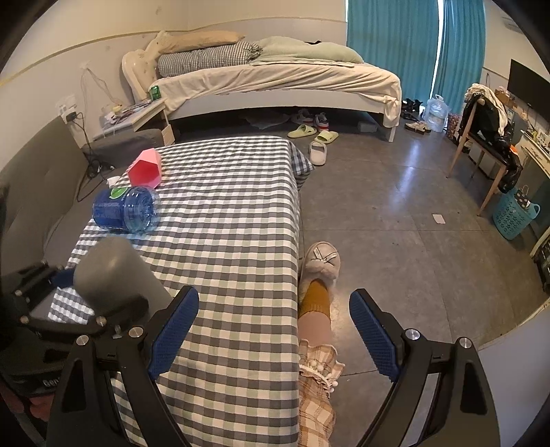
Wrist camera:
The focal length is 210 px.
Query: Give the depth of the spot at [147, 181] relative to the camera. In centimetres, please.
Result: 33.1 cm.
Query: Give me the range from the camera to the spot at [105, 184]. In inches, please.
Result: 29.6 in.
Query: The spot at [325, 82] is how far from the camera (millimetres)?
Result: 1200 mm.
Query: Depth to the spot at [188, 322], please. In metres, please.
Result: 0.094 m.
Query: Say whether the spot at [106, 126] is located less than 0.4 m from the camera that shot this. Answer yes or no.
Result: No.
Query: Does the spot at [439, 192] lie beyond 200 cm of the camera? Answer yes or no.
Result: No.
